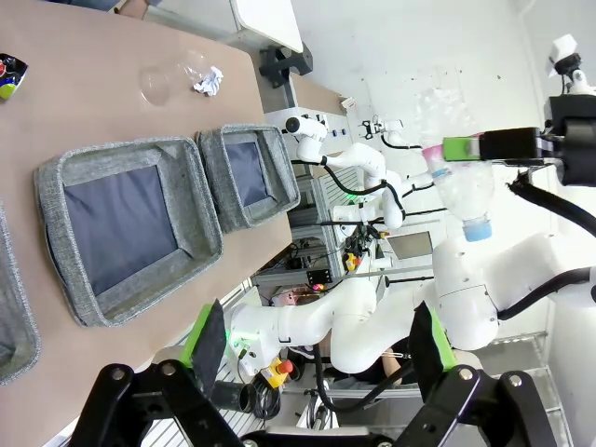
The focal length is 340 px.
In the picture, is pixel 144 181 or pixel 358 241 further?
pixel 358 241

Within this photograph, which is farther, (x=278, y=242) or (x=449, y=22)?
(x=449, y=22)

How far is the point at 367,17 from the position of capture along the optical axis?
7.603 feet

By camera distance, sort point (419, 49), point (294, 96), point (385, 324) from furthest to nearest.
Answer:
point (419, 49) > point (294, 96) > point (385, 324)

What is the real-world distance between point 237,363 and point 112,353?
1.700 ft

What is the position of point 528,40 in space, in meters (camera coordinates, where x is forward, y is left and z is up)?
(1.969, -1.815, 1.503)

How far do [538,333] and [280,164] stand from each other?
10.231 ft

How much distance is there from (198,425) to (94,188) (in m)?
0.460

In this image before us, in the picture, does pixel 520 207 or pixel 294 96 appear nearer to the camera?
pixel 294 96

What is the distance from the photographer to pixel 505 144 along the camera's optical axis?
0.258 m

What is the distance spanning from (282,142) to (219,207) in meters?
0.303

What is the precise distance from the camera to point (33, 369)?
0.972 feet

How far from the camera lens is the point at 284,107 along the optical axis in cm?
177.6

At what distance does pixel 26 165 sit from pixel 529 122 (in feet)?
9.658

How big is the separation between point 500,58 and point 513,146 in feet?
8.625

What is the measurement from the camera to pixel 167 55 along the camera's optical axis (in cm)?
59.6

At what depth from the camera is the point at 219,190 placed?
2.187 ft

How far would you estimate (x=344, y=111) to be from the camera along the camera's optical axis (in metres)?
2.501

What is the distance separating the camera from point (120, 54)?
0.482 metres

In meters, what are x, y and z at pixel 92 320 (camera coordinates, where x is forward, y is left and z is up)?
(0.355, 0.260, -0.115)

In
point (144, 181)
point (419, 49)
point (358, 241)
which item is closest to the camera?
point (144, 181)

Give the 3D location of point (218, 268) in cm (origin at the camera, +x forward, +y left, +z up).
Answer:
(69.2, 17.5, -8.5)

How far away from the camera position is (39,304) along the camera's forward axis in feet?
1.069
